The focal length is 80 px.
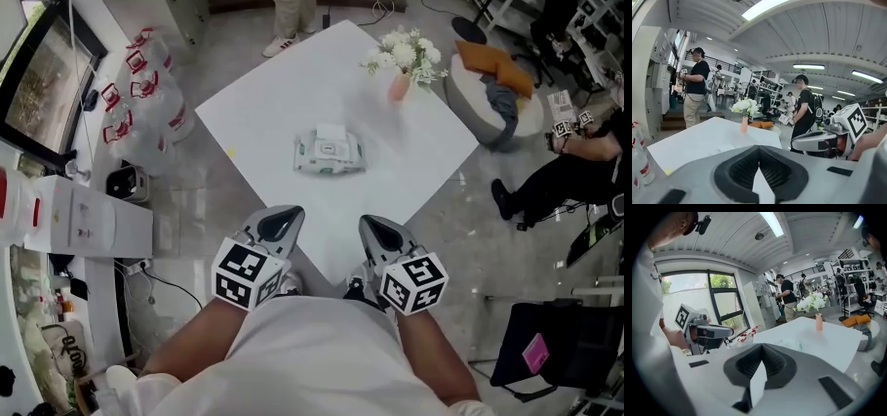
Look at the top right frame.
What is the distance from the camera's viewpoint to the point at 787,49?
250.9 centimetres

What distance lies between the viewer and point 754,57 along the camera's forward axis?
3297mm

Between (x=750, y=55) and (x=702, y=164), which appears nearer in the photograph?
(x=702, y=164)

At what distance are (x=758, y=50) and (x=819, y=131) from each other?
3603mm

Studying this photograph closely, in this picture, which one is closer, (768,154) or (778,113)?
(768,154)

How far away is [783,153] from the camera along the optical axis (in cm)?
7.5

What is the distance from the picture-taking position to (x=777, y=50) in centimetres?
275.3

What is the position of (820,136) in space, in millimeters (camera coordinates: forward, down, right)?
(137, 74, 135)

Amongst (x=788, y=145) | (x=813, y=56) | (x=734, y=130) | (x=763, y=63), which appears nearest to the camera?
(x=734, y=130)

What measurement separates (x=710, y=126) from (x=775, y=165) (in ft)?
2.27

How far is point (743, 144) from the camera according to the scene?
1.559 ft

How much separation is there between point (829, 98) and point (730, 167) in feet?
22.03

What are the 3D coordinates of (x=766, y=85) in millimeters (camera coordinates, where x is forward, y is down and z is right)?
(3687, -804, 344)

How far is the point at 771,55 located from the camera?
3278 mm

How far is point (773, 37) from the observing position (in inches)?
81.27

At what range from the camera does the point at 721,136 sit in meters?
0.50

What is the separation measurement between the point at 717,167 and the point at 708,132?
59.1 centimetres

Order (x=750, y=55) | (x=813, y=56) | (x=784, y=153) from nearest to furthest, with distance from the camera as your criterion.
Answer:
(x=784, y=153) → (x=813, y=56) → (x=750, y=55)

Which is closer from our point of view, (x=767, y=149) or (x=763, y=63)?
(x=767, y=149)

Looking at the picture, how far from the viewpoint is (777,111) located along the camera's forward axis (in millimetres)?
3905

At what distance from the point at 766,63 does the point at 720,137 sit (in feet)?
13.44

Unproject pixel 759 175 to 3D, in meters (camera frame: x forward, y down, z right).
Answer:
(0.261, 0.328, 0.002)

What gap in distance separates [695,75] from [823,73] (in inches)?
199.60
